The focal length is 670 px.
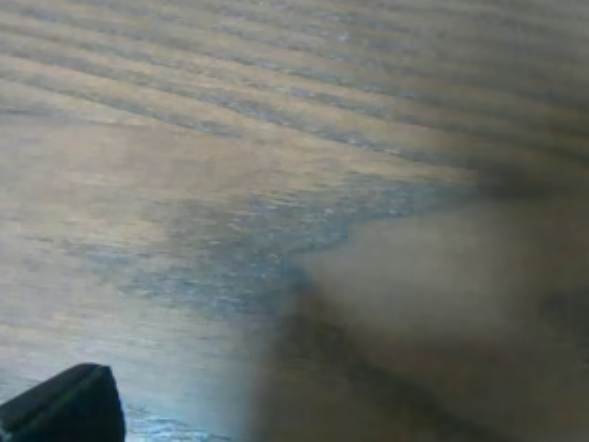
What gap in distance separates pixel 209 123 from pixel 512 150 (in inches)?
3.26

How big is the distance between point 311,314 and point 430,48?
8.1cm

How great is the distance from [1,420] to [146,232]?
10.1 centimetres

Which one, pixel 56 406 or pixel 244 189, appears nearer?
pixel 56 406

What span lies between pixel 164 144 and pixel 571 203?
0.11 metres

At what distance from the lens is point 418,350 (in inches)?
6.44

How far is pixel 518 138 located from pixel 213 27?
93 mm

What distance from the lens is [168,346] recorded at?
17.2 cm

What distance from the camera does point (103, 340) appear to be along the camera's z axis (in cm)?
17.5

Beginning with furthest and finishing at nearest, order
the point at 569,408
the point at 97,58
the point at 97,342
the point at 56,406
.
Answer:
1. the point at 97,58
2. the point at 97,342
3. the point at 569,408
4. the point at 56,406

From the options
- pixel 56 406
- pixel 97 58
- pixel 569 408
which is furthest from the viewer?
pixel 97 58

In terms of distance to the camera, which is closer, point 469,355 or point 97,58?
point 469,355

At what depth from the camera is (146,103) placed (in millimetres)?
191

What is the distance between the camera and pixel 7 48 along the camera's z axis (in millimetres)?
201

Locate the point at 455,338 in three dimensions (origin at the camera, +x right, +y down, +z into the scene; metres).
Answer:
(0.040, 0.029, 0.163)

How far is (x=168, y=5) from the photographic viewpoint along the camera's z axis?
198 millimetres

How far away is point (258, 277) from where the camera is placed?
17.4 cm

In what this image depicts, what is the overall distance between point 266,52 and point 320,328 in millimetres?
79

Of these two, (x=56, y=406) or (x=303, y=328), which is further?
(x=303, y=328)

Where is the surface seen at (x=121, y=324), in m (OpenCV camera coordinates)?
(-0.041, 0.025, 0.176)

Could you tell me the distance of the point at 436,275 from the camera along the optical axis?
16.8 centimetres

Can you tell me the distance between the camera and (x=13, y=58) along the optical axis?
0.20 metres

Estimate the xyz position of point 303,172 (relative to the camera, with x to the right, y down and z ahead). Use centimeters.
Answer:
(0.3, -1.3, 18.0)
